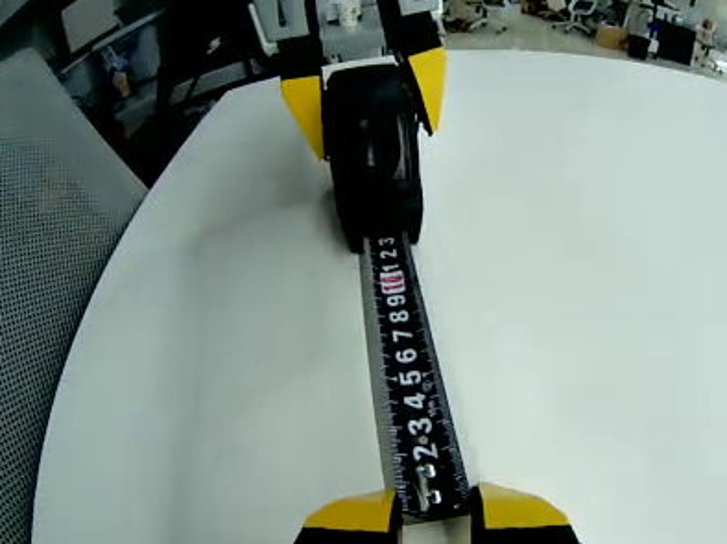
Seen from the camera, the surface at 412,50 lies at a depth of 17.8 cm.
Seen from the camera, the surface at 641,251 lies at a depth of 18.0 cm.
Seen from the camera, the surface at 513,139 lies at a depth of 28.2 cm.
